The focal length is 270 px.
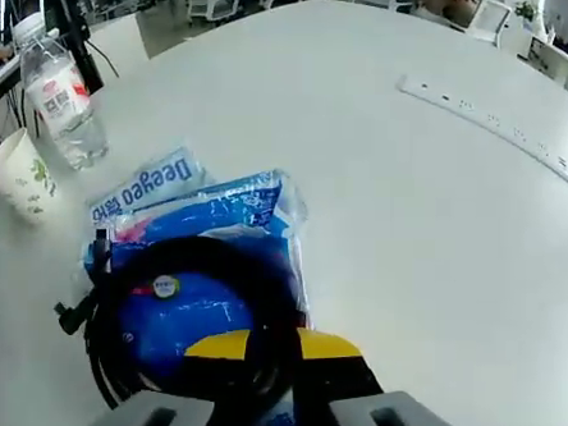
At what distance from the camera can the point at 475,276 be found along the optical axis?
5.58 inches

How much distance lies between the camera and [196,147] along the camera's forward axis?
8.99 inches

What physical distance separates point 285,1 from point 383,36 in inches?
93.35

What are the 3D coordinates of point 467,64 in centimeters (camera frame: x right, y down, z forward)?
(34.7, -27.1, 35.9)

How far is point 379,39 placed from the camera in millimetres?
410

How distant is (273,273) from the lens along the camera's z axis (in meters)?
0.123

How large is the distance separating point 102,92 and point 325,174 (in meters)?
0.409

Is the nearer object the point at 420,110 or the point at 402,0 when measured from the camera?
the point at 420,110

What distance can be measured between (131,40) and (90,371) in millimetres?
1931

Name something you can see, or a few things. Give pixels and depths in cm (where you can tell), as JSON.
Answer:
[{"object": "coil", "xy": [104, 339], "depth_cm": 10.3}, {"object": "white power strip", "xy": [490, 128], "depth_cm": 23.7}, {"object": "packets", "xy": [157, 184], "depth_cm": 17.6}, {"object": "paper cup", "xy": [23, 177]}, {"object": "clear water bottle", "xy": [62, 91]}]

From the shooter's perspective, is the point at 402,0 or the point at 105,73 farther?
the point at 402,0

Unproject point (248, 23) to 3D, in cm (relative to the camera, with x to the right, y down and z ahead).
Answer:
(-7.4, -43.8, 51.0)

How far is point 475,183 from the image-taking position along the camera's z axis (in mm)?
189

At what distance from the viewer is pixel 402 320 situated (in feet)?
0.434

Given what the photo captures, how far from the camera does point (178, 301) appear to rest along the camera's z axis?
11.9 centimetres

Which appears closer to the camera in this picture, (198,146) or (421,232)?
(421,232)

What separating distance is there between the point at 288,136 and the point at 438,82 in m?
0.249

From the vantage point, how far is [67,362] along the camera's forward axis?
113mm
